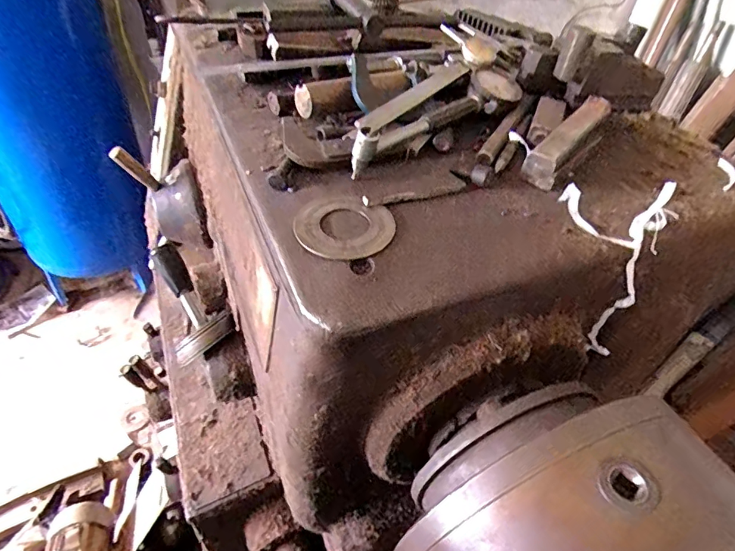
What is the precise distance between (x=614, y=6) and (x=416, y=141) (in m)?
1.876

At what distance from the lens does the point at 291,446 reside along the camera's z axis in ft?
1.244

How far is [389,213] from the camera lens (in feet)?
1.169

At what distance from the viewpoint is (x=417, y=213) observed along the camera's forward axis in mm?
362

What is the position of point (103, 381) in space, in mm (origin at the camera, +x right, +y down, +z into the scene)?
(-1009, 406, 1760)

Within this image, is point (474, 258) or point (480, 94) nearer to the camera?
point (474, 258)

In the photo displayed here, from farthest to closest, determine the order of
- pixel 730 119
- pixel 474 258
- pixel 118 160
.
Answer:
pixel 730 119, pixel 118 160, pixel 474 258

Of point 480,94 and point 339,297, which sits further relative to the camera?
point 480,94

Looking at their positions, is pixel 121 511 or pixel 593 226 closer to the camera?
pixel 593 226

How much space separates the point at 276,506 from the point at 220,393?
21.4cm

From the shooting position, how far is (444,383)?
1.127 ft

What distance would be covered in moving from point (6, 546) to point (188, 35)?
1357mm

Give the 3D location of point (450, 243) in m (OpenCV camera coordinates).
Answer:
(0.062, -0.024, 0.342)

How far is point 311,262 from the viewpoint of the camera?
1.041 feet

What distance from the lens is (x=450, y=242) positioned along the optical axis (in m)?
0.343

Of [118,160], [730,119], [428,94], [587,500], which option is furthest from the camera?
[730,119]

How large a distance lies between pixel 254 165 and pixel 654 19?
1974mm

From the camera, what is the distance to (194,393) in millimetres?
671

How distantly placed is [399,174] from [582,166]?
179mm

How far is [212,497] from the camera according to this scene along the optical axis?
573 millimetres

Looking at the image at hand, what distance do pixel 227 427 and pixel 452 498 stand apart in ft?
1.399

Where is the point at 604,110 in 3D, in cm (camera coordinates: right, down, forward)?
(23.2, -16.1, 45.1)

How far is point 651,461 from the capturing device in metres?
0.272
